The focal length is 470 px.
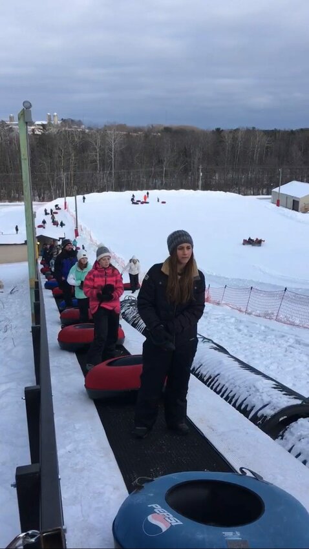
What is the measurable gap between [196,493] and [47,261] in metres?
15.6

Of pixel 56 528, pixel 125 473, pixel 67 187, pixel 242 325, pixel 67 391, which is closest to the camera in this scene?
pixel 56 528

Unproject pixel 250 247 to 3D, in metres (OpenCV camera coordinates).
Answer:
(6.13, -1.71, 29.86)

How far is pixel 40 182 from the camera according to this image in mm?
75938

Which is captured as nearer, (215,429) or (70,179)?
(215,429)

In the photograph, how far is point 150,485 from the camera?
2713 millimetres

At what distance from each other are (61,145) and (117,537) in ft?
263

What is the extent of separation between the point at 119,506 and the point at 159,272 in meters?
1.61

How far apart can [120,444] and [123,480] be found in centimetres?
48

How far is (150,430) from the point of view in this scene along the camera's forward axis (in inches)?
153

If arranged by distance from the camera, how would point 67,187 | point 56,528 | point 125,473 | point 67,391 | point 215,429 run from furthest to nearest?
point 67,187 > point 67,391 > point 215,429 > point 125,473 > point 56,528

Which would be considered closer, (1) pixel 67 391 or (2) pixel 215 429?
(2) pixel 215 429

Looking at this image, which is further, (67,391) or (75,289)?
(75,289)

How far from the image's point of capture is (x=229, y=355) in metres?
6.43

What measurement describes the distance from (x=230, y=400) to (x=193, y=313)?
5.59 ft

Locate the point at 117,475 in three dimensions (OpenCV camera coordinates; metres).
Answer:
(-0.26, 1.45, 3.38)

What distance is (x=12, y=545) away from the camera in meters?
2.15

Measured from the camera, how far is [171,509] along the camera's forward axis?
96.1 inches

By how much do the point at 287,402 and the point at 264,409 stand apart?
0.22 metres

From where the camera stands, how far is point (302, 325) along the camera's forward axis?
13.4 meters

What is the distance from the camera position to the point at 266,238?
33.1 m

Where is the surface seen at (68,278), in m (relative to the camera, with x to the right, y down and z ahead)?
(-1.27, 0.05, 6.94)

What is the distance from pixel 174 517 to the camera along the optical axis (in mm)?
2350
